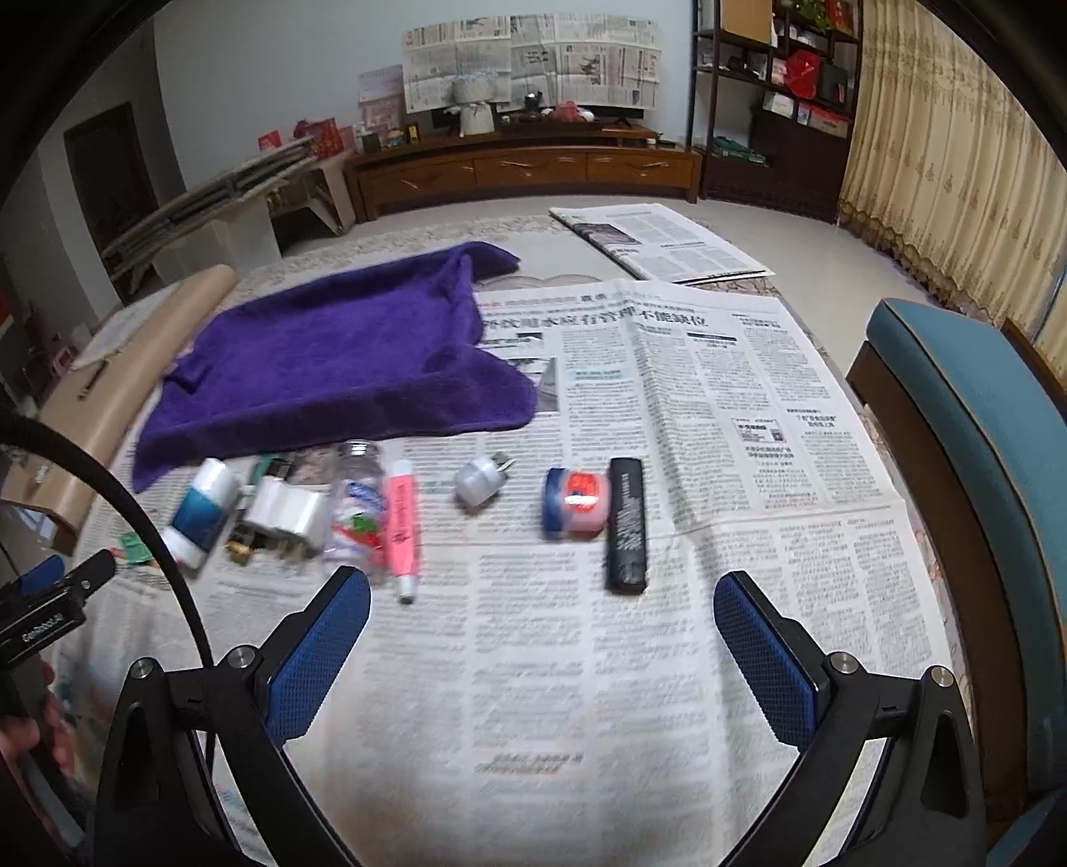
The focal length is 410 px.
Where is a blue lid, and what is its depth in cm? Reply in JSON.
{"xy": [553, 479], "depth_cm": 22.1}
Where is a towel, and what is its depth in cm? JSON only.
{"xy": [372, 353], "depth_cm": 32.4}
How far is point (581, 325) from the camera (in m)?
0.339
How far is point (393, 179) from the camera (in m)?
1.630
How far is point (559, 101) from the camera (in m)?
1.464
